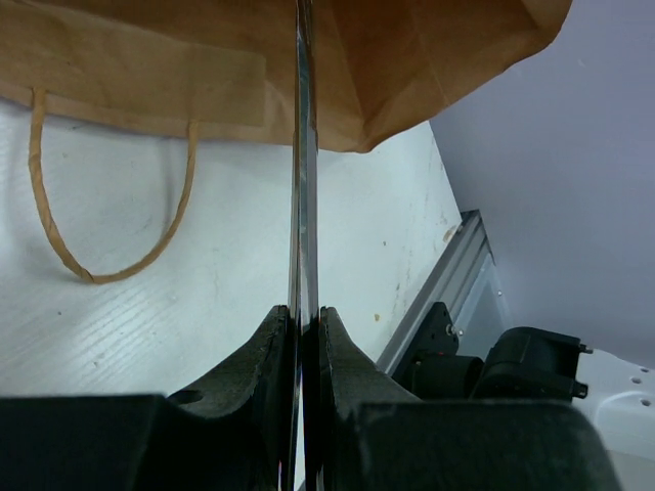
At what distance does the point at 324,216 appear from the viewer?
0.342 metres

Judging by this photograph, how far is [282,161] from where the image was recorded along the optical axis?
30.9 cm

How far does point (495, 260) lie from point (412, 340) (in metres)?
0.299

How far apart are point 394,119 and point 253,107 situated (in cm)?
8.6

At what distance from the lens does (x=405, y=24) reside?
241 mm

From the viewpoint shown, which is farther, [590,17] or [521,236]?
[521,236]

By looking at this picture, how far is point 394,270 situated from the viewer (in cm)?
41.9

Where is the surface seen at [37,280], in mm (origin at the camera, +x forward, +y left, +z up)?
(180, 136, -15)

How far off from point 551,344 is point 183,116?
328 millimetres

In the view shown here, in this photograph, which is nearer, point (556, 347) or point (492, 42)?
point (492, 42)

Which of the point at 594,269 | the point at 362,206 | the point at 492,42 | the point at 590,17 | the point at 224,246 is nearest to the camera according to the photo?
the point at 492,42

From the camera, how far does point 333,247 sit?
0.346 meters

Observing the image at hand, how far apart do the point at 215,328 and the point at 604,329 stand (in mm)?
614

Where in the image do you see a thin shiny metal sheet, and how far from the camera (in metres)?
(303, 153), 0.132 metres

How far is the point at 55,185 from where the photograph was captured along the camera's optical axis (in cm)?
18.9

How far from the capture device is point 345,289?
1.157ft

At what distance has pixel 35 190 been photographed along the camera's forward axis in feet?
0.598

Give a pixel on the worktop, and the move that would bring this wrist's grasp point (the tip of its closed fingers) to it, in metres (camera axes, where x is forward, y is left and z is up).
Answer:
(205, 307), offset (0.097, 0.071, -0.012)

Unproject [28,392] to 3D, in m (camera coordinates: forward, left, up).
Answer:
(0.174, 0.135, -0.063)
